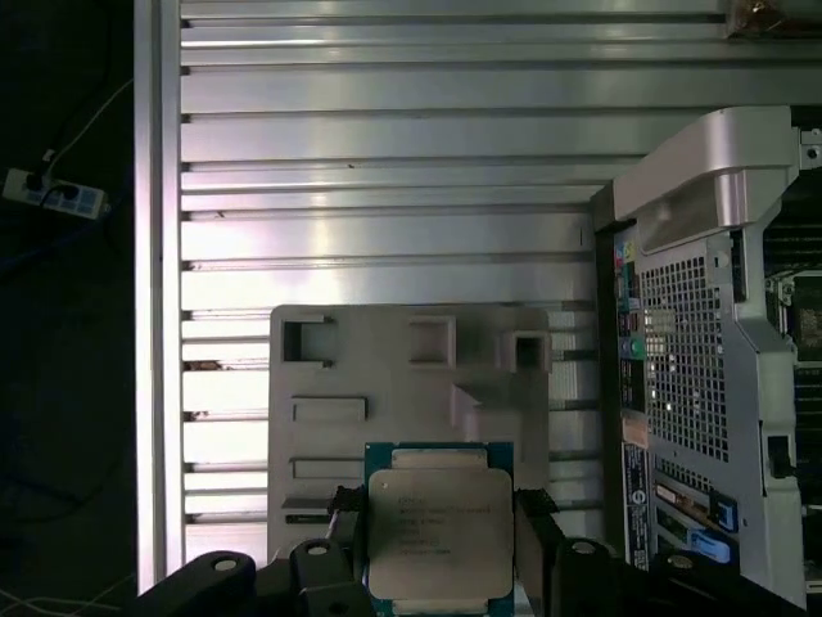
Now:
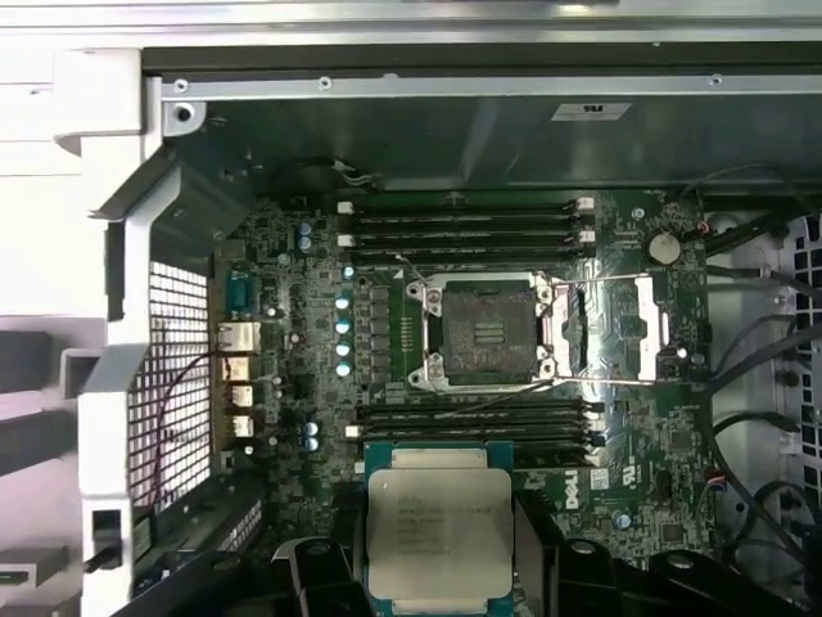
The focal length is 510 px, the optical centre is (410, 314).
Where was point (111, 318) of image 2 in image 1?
[736, 300]
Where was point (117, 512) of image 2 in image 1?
[785, 437]
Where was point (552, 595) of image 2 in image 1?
on the gripper
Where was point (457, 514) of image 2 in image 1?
moved
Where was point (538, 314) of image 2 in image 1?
out of view
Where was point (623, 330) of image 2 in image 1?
out of view
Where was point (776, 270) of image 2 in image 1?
out of view
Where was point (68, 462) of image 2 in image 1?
hidden
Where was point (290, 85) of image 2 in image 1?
out of view
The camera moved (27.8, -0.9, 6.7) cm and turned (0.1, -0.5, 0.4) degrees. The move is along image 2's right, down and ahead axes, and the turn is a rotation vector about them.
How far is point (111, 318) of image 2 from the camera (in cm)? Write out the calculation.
Match in image 1: (736, 300)
Lens distortion: small
Without the rotation = (736, 300) rotated by (-0.1, 0.5, -0.4) degrees = (742, 299)
Shift in x = 742 − 111 = 631 px
Pixels from centre = 742 − 410 = 332 px
Depth = (focal length × move right − pixels from centre × move ahead) / shift = (510 × 27.8 − 332 × 6.7) / 631 = (14178 − 2224.4) / 631 = 11953.6 / 631 = 18.9 cm
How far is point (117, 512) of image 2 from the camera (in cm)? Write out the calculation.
Match in image 1: (785, 437)
Lens distortion: small
Without the rotation = (785, 437) rotated by (-0.1, 0.5, -0.4) degrees = (793, 436)
Shift in x = 793 − 117 = 676 px
Pixels from centre = 793 − 410 = 383 px
Depth = (focal length × move right − pixels from centre × move ahead) / shift = (510 × 27.8 − 383 × 6.7) / 676 = (14178 − 2566.1) / 676 = 11611.9 / 676 = 17.2 cm
